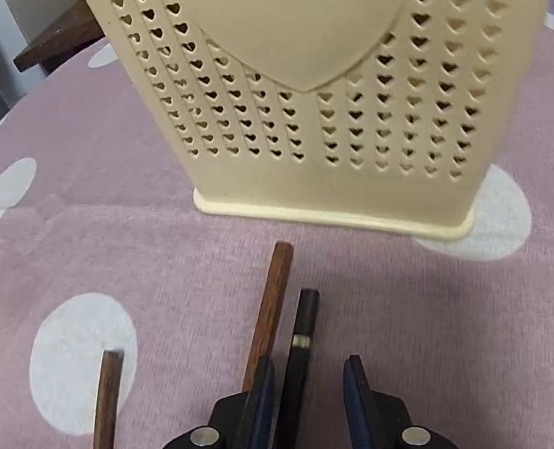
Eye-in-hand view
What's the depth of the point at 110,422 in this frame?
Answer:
123 mm
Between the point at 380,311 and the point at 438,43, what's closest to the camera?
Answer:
The point at 438,43
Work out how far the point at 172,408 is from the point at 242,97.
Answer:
115 mm
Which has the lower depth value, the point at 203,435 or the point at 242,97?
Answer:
The point at 203,435
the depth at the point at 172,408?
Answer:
125 mm
